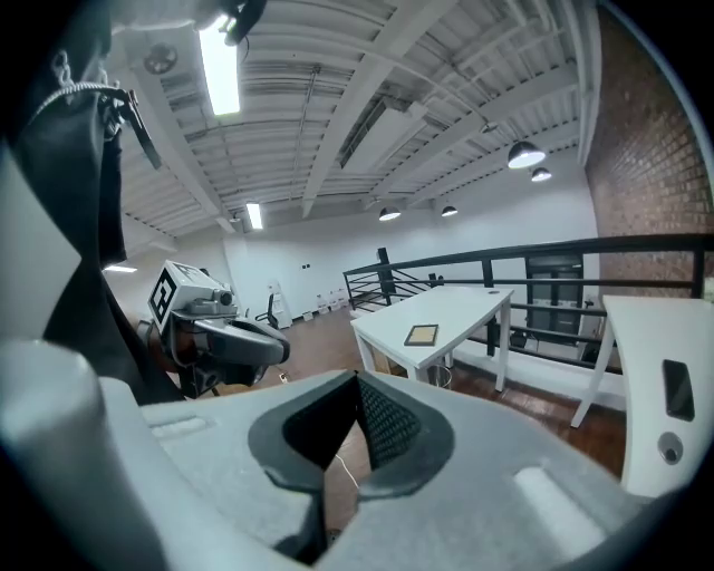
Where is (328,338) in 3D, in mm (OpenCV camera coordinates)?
(-530, 949, 2825)

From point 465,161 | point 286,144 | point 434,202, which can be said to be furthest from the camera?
point 434,202

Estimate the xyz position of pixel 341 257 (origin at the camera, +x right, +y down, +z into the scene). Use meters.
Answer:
(-0.468, -0.747, 4.565)

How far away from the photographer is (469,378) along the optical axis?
42.95 inches

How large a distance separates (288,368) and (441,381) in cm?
194.6

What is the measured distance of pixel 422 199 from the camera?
4.870 metres

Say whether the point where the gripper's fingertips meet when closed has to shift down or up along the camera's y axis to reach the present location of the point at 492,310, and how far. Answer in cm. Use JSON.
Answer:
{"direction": "down", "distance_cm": 6.9}

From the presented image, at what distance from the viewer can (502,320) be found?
80.5cm

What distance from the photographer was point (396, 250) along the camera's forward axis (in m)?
5.189

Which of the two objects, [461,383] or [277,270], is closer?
[461,383]

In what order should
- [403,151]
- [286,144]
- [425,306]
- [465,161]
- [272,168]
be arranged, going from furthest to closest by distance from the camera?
[465,161] > [403,151] > [272,168] > [286,144] > [425,306]

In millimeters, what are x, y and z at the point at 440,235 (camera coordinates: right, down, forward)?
(3031, -1806, 5791)

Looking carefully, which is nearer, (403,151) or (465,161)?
(403,151)

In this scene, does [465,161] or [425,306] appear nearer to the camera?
[425,306]

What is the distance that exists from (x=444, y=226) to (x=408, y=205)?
1561mm

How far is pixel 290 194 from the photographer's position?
10.816ft

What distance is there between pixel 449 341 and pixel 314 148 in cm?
293.1

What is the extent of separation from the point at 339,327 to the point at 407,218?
4298mm

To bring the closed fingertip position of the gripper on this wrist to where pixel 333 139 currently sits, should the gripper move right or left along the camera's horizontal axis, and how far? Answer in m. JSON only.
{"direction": "left", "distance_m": 0.336}

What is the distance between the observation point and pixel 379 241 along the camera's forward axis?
4967 millimetres

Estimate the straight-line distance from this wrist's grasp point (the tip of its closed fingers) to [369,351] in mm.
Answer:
959

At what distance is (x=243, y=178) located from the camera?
2169 millimetres

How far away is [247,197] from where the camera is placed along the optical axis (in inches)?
108.94

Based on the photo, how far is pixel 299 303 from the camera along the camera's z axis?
13.580ft

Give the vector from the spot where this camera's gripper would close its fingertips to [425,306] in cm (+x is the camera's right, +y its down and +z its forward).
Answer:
(39.9, 7.7, 83.8)

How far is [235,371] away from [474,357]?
63.88 inches

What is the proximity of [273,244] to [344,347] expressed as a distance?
309.9 centimetres
